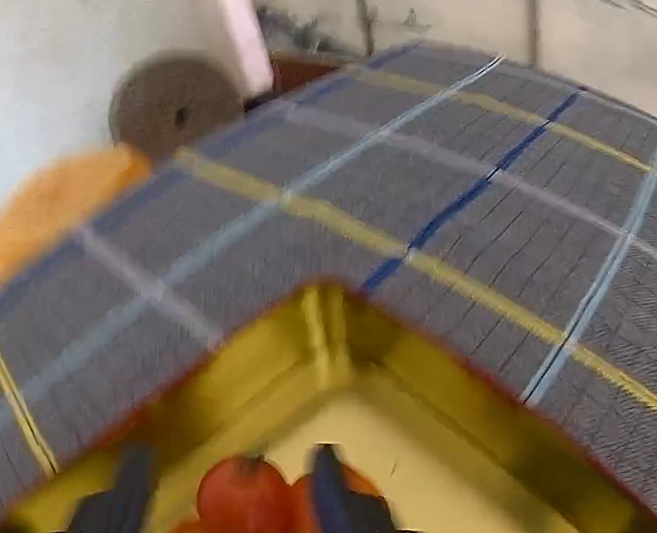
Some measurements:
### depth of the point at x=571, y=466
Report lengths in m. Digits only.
0.128

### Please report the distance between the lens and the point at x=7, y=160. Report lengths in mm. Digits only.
1173

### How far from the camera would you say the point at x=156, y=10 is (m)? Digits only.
1.310

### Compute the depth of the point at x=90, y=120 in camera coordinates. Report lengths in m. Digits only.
1.321

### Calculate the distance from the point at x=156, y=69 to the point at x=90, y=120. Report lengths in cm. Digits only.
27.2

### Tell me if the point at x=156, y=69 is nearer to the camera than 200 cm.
yes

